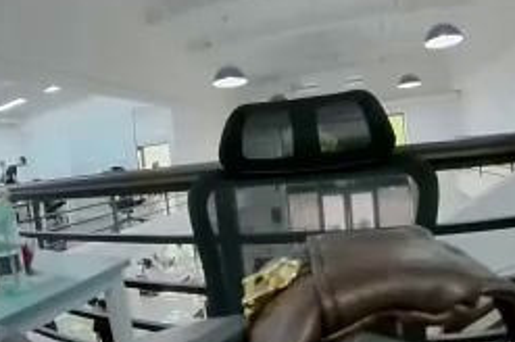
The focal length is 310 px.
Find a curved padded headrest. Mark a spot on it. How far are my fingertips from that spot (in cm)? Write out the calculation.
Where the fingertips would meet: at (235, 312), depth ≈ 10.7 cm
Curved padded headrest: at (340, 130), depth ≈ 63.9 cm
Forward = object depth - fingertip depth = 63.9 - 10.7 = 53.2 cm
Right of the fingertips ≈ 18.6 cm
Down from the fingertips ≈ -12.6 cm
Distance = sqrt(forward^2 + right^2 + down^2) = sqrt(53.2^2 + 18.6^2 + (-12.6)^2) = 57.7 cm
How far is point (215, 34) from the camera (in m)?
5.091
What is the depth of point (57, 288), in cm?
70.0
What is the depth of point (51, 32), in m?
3.904
